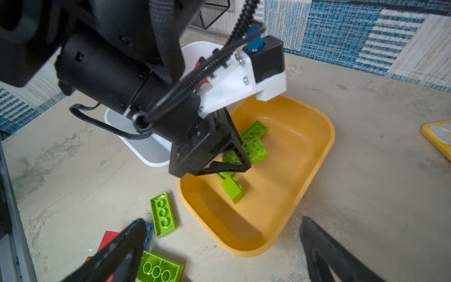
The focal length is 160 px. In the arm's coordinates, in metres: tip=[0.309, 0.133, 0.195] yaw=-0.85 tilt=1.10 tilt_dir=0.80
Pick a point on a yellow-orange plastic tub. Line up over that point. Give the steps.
Yellow-orange plastic tub: pixel (245, 226)
Going straight down, the gripper lands at: (236, 245)
Error right in the picture ≈ 0.010 m
Error up in the picture ≈ 0.028 m
Picture right, in the arm's axes = (cos(yaw), sin(yaw)) = (cos(-0.85), sin(-0.85)) = (0.660, -0.751)
Picture up, in the arm's axes = (-sin(yaw), cos(yaw)) = (0.751, 0.660)
Move = error right × picture right + error up × picture up = 0.010 × (0.660, -0.751) + 0.028 × (0.751, 0.660) = (0.028, 0.011) m
New position = tip + move = (0.309, 0.133) + (0.028, 0.011) = (0.337, 0.144) m
Length of the move = √(0.028² + 0.011²) = 0.030 m
Lined up to begin with (within 0.02 m)? 0.030 ≥ 0.02, so no
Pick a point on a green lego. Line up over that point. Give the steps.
Green lego: pixel (160, 203)
Going straight down, the gripper lands at: (236, 245)
Error right in the picture ≈ -0.140 m
Error up in the picture ≈ 0.068 m
Picture right, in the arm's axes = (cos(yaw), sin(yaw)) = (cos(-0.85), sin(-0.85)) = (0.660, -0.751)
Picture up, in the arm's axes = (-sin(yaw), cos(yaw)) = (0.751, 0.660)
Move = error right × picture right + error up × picture up = -0.140 × (0.660, -0.751) + 0.068 × (0.751, 0.660) = (-0.041, 0.150) m
New position = tip + move = (0.309, 0.133) + (-0.041, 0.150) = (0.268, 0.283) m
Length of the move = √((-0.041)² + 0.150²) = 0.156 m
Lined up to begin with (within 0.02 m)? 0.156 ≥ 0.02, so no
